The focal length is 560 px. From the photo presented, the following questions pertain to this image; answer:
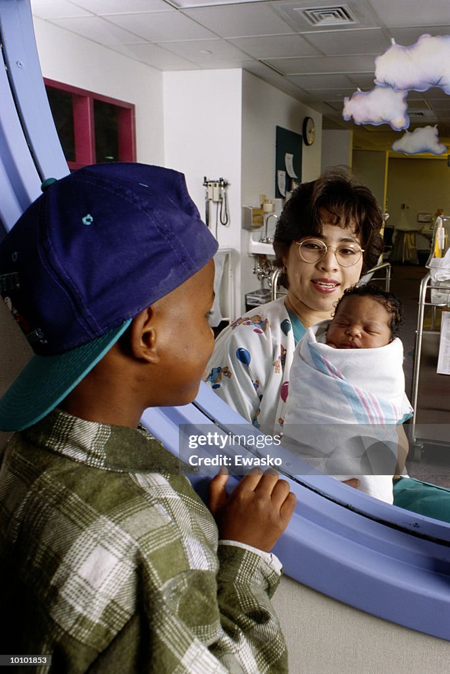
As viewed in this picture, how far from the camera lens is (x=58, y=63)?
3.21 meters

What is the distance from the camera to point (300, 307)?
0.91 meters

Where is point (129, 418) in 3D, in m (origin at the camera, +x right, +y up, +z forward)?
(-0.07, -0.06, 0.41)

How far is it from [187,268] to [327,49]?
346cm

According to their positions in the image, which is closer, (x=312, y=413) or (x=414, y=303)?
(x=312, y=413)

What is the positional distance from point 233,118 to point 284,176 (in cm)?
91

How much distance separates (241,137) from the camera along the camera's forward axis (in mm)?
4309

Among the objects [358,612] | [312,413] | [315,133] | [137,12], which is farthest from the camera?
[315,133]

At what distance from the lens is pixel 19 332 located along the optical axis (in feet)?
1.78

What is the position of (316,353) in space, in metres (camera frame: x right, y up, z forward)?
(0.13, -0.02, 0.78)

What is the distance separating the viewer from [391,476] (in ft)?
2.23

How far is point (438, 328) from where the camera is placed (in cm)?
104

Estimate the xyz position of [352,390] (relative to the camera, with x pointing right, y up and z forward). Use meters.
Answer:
(0.17, -0.07, 0.73)

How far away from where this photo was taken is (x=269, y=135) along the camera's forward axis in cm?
466

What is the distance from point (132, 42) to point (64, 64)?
1.59 ft

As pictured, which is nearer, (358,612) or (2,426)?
(2,426)

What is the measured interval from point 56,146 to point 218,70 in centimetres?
413

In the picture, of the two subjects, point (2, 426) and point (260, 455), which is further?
point (260, 455)

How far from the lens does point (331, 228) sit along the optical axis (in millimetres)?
888

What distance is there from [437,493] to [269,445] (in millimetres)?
244

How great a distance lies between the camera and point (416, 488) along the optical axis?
68 cm

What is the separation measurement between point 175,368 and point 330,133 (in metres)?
5.85

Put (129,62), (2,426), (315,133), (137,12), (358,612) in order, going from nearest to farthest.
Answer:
(2,426) → (358,612) → (137,12) → (129,62) → (315,133)
